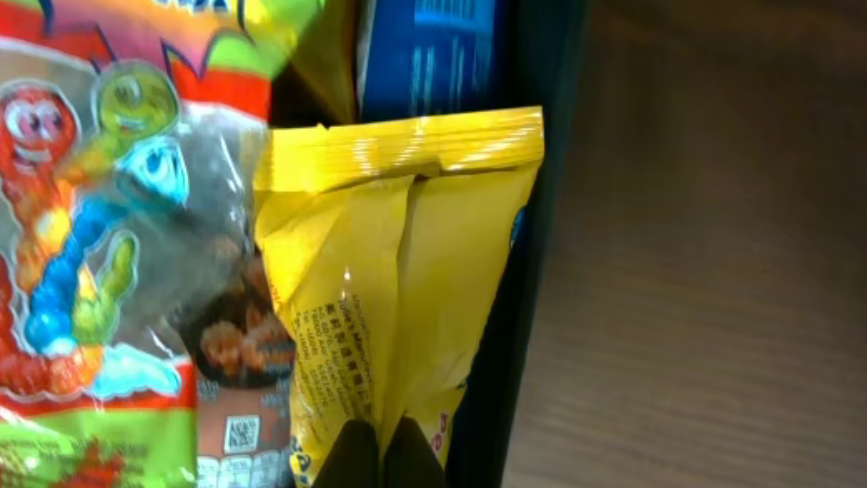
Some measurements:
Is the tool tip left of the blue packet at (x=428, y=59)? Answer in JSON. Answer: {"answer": true}
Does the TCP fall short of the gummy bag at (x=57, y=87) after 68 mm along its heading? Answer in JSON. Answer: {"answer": false}
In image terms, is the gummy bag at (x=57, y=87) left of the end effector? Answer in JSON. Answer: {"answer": true}
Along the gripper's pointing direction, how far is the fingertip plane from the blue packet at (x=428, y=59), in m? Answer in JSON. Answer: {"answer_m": 0.075}
